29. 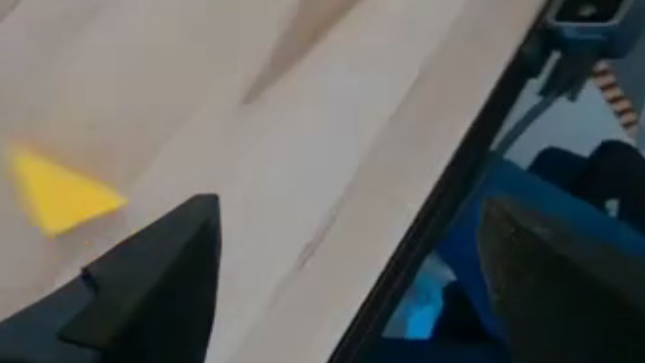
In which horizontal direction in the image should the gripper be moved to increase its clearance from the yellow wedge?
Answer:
right
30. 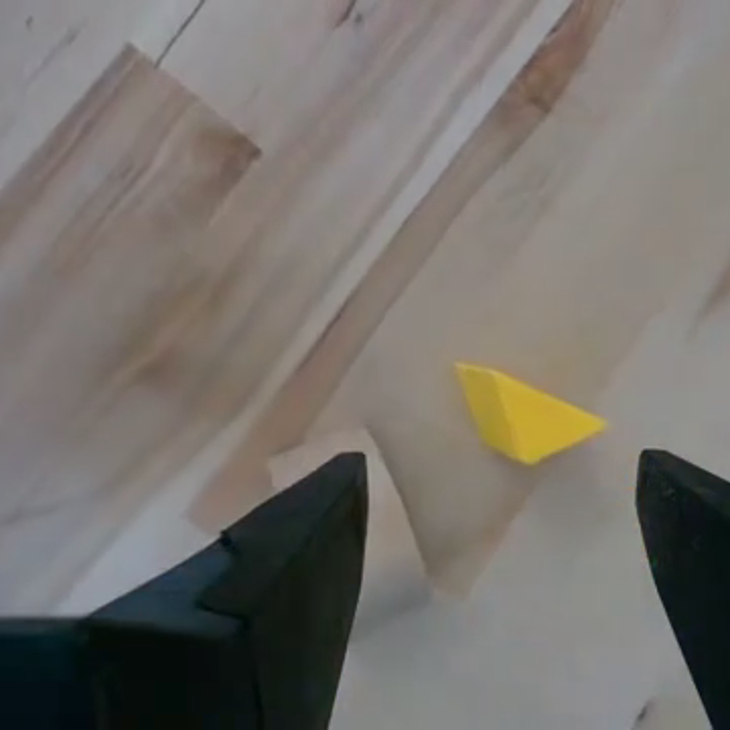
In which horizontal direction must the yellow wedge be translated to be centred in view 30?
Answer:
left
